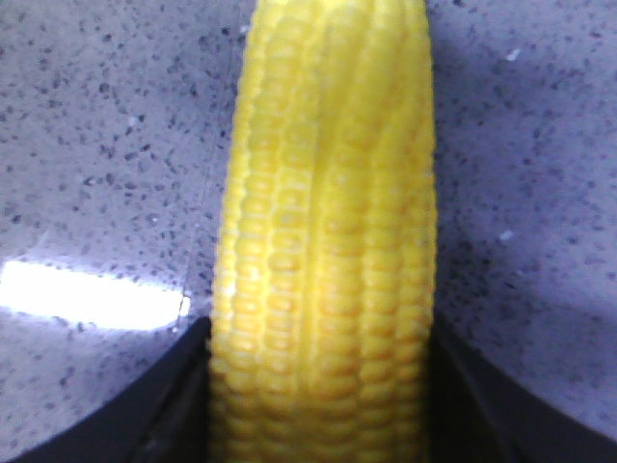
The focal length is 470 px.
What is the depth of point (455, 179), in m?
0.14
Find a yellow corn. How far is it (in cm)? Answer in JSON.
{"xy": [322, 313], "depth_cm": 8.7}
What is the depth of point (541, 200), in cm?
13.9
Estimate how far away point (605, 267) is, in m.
0.14
